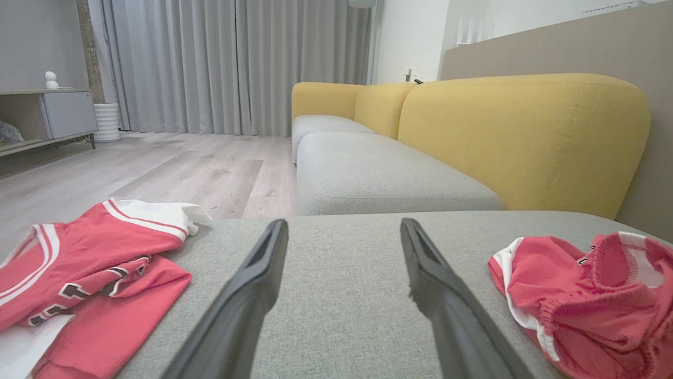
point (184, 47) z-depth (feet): 10.8
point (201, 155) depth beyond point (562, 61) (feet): 4.7
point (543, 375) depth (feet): 0.7
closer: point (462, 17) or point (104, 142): point (462, 17)
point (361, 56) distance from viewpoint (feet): 11.9
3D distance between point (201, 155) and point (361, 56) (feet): 7.6
